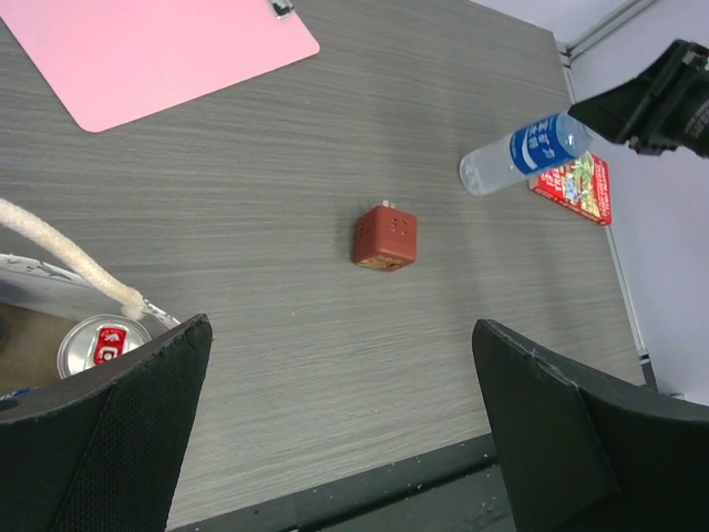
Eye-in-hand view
<question>How do the spot at pixel [33, 326] and the spot at pixel [618, 468] compare, which is closer to the camera?</question>
<answer>Pretty sure it's the spot at pixel [618, 468].</answer>
<question>Compare the depth of the spot at pixel [649, 161] and the spot at pixel [393, 407]. Which is farther?</question>
<answer>The spot at pixel [649, 161], by depth.</answer>
<question>Are the camera and the spot at pixel [638, 142] separated by more than 700 mm? Reply YES or NO.</question>
<answer>NO</answer>
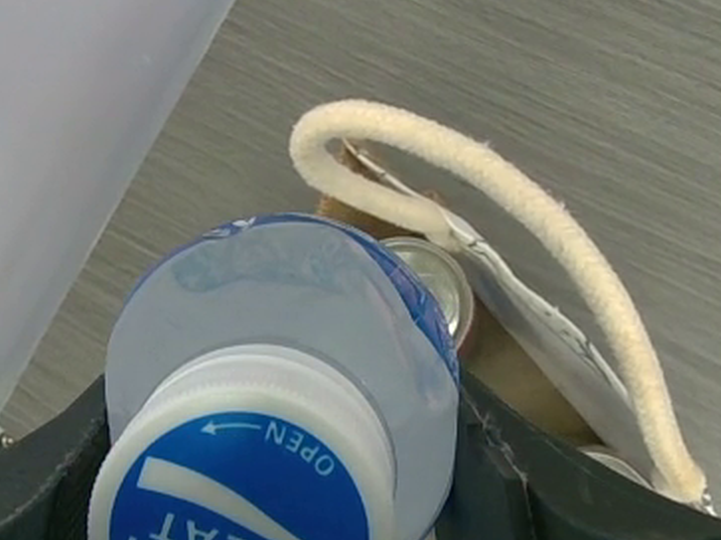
<question>How do the spot at pixel [241, 272] and the spot at pixel [306, 531] compare, which is closer to the camera?</question>
<answer>Pretty sure it's the spot at pixel [306, 531].</answer>
<question>Compare the depth of the spot at pixel [10, 36] and the spot at pixel [432, 457]. Which is farther?</question>
<answer>The spot at pixel [10, 36], by depth.</answer>
<question>Are the camera and the spot at pixel [88, 288] separated by more than 600 mm? Reply YES or NO.</question>
<answer>NO</answer>
